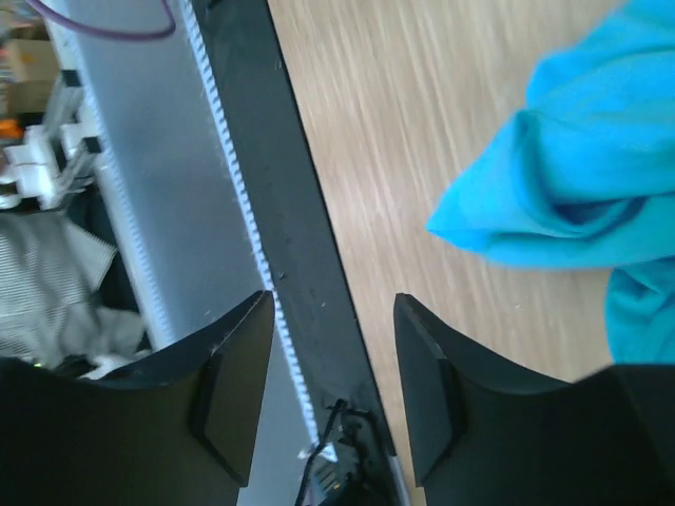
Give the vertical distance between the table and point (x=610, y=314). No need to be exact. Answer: 25 millimetres
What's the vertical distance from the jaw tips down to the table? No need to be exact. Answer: 150 millimetres
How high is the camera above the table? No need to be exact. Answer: 244 millimetres
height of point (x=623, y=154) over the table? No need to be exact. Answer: 57 millimetres
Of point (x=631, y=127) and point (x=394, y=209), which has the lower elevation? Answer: point (x=394, y=209)
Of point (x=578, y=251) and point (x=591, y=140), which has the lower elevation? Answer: point (x=578, y=251)
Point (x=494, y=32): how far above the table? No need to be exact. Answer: 0 millimetres
